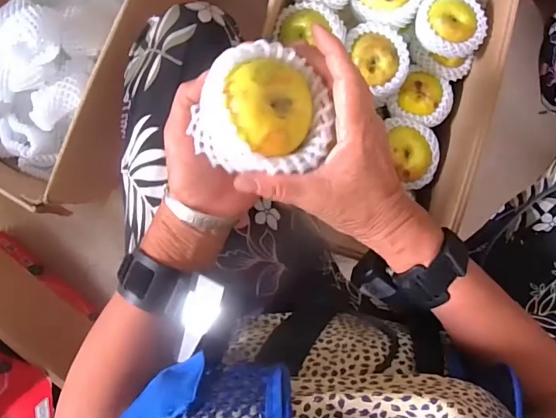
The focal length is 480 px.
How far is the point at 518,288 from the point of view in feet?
1.270

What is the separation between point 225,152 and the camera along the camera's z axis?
0.947ft

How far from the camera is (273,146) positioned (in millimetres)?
284

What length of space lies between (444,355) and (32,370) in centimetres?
53.1

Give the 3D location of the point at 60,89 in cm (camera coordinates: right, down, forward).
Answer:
(-26.9, -14.0, 52.9)

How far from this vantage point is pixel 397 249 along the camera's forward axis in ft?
1.035

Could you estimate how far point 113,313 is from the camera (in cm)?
32.0

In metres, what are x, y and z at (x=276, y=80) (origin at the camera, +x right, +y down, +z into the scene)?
(-0.001, -0.078, 0.283)

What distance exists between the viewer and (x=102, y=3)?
576mm

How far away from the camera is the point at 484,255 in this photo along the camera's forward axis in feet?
1.346

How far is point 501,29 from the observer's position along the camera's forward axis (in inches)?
17.93

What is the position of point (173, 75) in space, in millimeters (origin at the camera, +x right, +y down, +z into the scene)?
(-96, -119, 412)

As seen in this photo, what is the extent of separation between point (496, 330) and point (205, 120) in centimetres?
24.3

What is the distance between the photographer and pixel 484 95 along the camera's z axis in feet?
1.569
